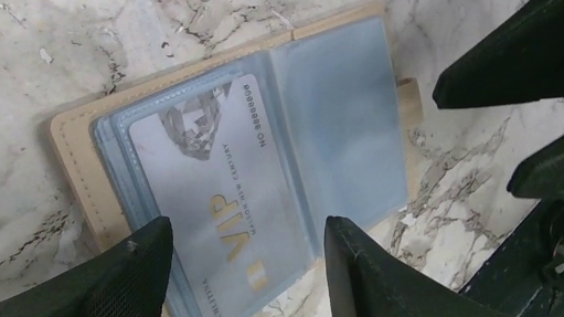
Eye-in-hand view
distance left right from fingers to the white VIP credit card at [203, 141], in centimetres? Return JSON. Positive means right.
=> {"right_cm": -1.6}
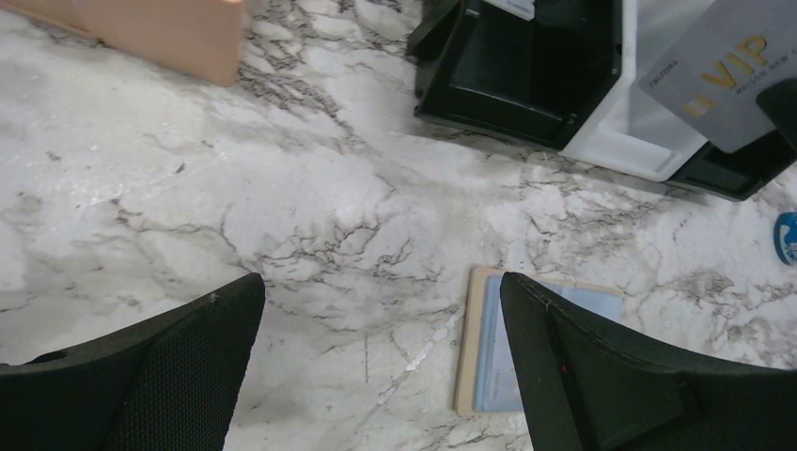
distance left right from fingers to the grey VIP card at [731, 56], in centimetres? Return JSON. Count right as positive.
=> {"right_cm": 13.6}
